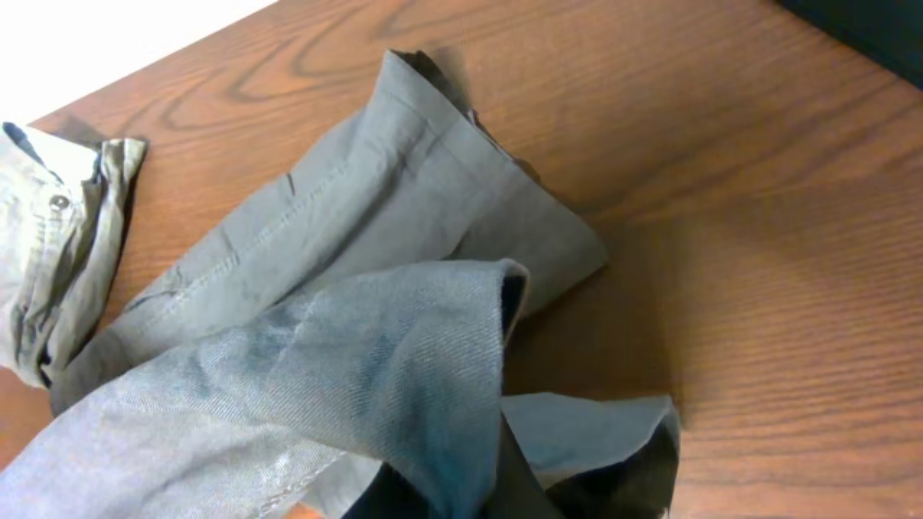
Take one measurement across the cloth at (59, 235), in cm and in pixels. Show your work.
True size ≈ 27.8 cm
Edges: (40, 385), (72, 145)
Size in pixels = √((72 − 40)² + (385 − 145)²) = 242 px
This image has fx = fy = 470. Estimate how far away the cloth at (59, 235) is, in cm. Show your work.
Depth = focal length × true size / size in pixels = 470 × 27.8 / 242 = 54.0 cm
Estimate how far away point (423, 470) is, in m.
0.063
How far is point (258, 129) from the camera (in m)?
0.490
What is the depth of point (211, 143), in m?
0.516
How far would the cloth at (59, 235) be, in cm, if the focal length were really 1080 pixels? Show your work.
Depth = focal length × true size / size in pixels = 1080 × 27.8 / 242 = 124.1 cm
